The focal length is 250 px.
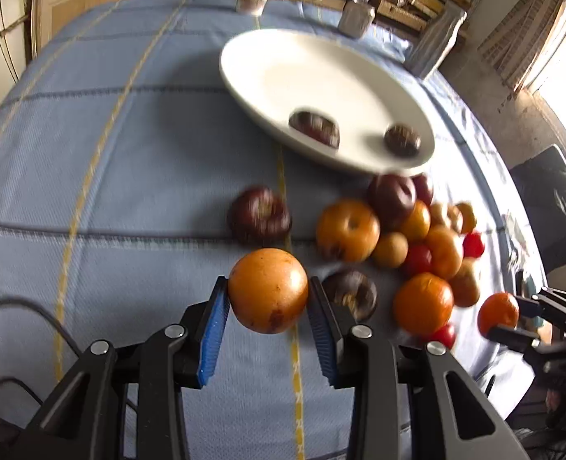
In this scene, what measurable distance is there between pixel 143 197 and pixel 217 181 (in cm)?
5.7

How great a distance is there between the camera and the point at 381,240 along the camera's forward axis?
0.18 m

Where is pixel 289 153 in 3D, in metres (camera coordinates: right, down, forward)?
(0.006, -0.067, 0.215)

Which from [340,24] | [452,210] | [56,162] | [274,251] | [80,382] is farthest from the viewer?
[340,24]

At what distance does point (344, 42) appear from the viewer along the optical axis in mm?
393

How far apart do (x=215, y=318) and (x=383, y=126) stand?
0.28m

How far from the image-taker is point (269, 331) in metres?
0.11

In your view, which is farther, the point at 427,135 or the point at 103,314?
the point at 427,135

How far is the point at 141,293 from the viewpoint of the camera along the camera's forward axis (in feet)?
0.45

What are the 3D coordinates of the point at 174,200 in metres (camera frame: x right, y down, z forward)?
(-0.077, -0.021, 0.168)

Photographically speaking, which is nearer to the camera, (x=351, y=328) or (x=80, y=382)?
(x=80, y=382)

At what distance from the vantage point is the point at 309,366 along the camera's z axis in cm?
14.7

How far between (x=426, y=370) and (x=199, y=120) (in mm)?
235

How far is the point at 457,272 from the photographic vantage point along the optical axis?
182 mm

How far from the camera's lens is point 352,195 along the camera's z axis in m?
0.22

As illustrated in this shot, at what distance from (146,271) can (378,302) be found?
0.547ft

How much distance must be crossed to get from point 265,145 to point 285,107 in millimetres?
52

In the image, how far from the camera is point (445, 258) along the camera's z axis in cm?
17.6

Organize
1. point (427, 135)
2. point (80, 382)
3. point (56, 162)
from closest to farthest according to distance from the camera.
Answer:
point (80, 382)
point (56, 162)
point (427, 135)

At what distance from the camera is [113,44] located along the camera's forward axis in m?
0.23

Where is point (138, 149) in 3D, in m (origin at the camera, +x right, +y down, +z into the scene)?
(-0.118, -0.066, 0.176)

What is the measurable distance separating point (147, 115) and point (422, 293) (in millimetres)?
269

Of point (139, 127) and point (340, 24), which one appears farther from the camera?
point (340, 24)
